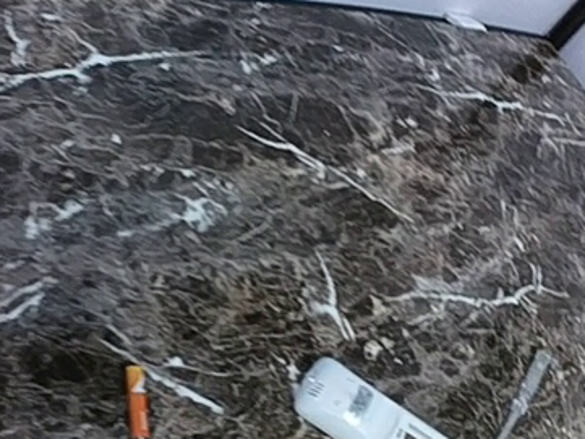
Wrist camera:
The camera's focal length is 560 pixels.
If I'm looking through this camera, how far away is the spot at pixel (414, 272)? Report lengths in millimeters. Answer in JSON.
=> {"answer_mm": 448}
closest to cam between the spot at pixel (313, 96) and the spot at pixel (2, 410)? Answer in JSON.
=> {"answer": "spot at pixel (2, 410)"}
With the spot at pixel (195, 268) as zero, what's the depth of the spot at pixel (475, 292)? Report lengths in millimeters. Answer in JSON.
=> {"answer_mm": 94}
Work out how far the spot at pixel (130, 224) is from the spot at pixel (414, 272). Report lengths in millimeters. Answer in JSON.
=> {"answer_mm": 228}
